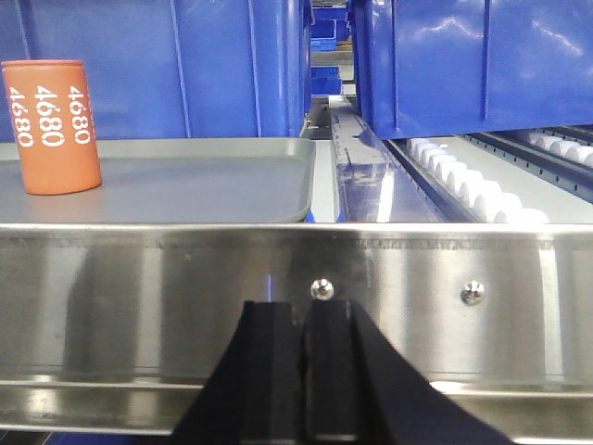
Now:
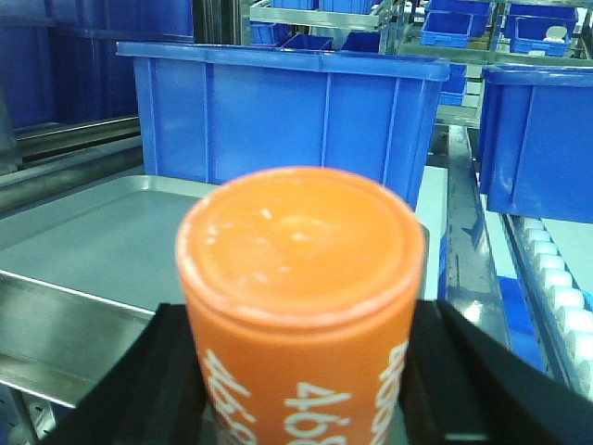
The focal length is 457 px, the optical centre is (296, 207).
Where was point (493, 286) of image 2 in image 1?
[387, 160]
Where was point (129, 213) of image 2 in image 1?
out of view
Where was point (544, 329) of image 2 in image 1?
[448, 209]
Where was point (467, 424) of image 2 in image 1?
on the gripper
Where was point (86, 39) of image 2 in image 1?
out of view
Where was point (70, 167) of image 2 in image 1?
out of view
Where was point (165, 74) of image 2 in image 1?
out of view
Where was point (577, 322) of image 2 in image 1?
[479, 187]
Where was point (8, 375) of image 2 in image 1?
out of view
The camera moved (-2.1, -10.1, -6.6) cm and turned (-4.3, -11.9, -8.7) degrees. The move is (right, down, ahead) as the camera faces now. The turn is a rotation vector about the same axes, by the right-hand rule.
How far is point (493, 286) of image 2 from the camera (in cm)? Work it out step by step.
Match in image 1: (387, 160)
Lens distortion: small
Corrected for the turn = (387, 160) rotated by (4.3, 11.9, 8.7) degrees = (502, 144)
Parallax in y = 144 - 286 = -142 px
Pixels from centre = 144 - 207 = -63 px
Depth = (focal length · move down - pixels from centre · move ahead) / parallax = (457 · (-10.1) - (-63) · (-6.6)) / (-142) = (-4615.7 - 415.8) / (-142) = -5031.5 / (-142) = 35.4 cm
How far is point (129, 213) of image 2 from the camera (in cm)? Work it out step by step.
Match in image 1: out of view, so can't triangulate
Depth ≈ 47.2 cm
